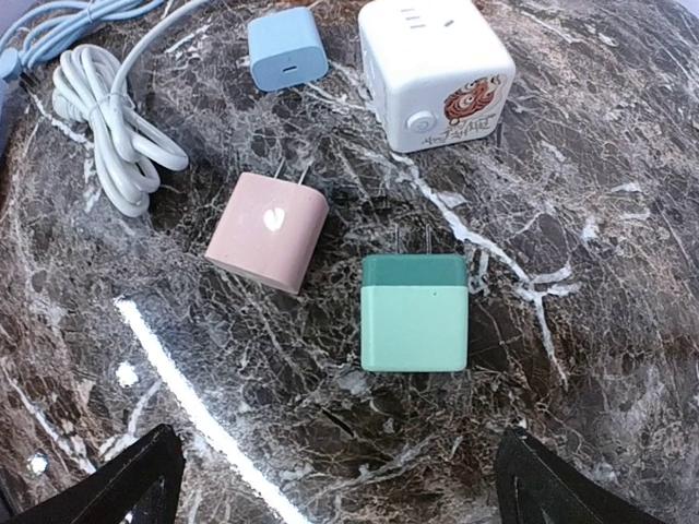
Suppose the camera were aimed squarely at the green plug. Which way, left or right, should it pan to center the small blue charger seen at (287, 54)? left
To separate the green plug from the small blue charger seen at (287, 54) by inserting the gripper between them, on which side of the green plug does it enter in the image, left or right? left
